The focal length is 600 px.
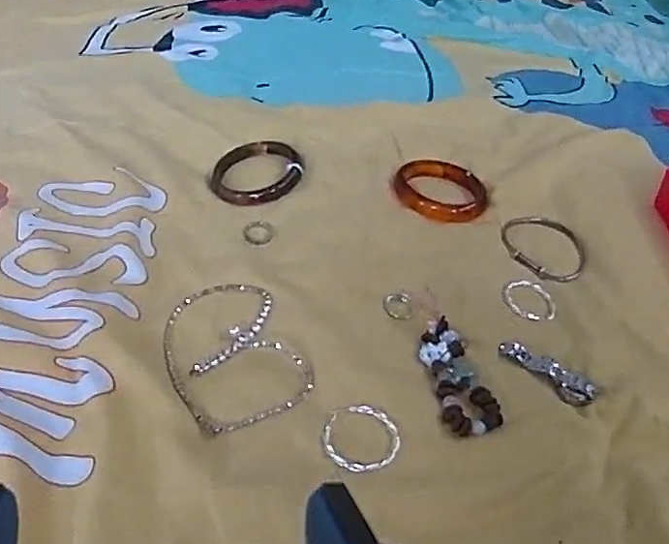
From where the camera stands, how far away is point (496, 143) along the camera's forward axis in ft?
1.74

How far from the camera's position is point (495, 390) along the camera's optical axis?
0.33 meters

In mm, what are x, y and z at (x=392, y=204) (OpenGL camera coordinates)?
(45, 51, -453)

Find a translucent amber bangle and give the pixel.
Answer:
[440, 190]

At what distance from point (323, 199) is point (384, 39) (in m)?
0.36

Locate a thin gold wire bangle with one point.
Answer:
(542, 248)

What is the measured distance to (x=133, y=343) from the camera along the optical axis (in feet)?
1.08

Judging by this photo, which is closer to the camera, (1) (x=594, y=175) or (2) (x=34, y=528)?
(2) (x=34, y=528)

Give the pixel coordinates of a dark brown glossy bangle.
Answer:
[257,173]

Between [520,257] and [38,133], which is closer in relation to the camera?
[520,257]

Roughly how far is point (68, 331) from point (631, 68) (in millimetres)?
756

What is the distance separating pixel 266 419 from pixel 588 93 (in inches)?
21.57

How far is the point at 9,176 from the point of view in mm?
465

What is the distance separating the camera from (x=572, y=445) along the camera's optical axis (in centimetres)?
30.4

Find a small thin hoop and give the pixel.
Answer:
(528,301)

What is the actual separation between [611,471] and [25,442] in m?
0.32

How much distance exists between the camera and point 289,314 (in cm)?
36.3

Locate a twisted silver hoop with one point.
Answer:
[361,437]

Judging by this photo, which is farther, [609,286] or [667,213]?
[667,213]

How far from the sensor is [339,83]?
60.2 centimetres

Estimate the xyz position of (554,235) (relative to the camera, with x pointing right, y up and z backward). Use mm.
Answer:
(174, 31, -445)

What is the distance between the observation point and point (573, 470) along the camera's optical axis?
291 mm

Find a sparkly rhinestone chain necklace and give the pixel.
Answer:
(237, 369)
